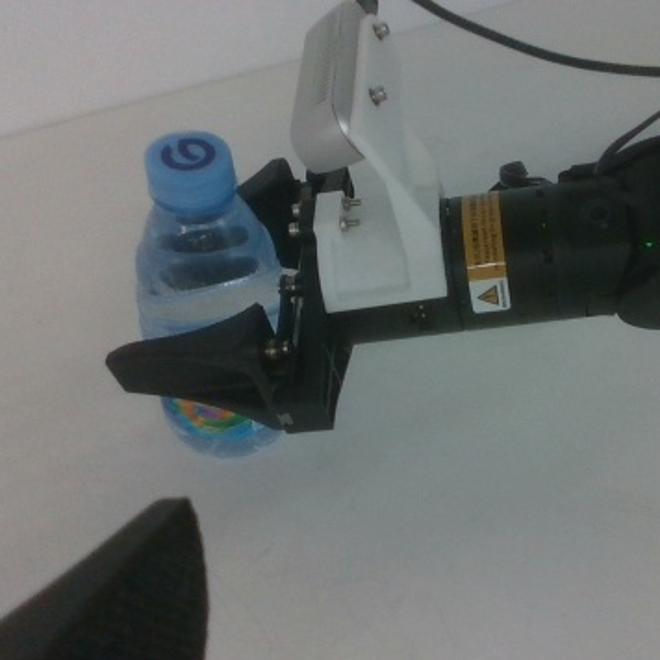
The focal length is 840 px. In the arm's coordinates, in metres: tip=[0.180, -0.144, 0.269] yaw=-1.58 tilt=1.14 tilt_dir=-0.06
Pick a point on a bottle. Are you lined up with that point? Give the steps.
Bottle: at (203, 262)
Spot straight below the gripper: below the picture
Gap right in the picture ~ -0.083 m
Gap up in the picture ~ 0.184 m
Picture right, in the arm's axes = (cos(yaw), sin(yaw)) = (cos(-1.58), sin(-1.58)) = (-0.009, -1.000)
Picture up, in the arm's axes = (-sin(yaw), cos(yaw)) = (1.000, -0.009)
Move = gap right * picture right + gap up * picture up = -0.083 * (-0.009, -1.000) + 0.184 * (1.000, -0.009) = (0.185, 0.081) m
New position = tip + move = (0.180, -0.144) + (0.185, 0.081) = (0.365, -0.063) m
Distance to move = sqrt(0.185**2 + 0.081**2) = 0.202 m
Lined up (within 0.02 m)? 0.202 >= 0.02, so no
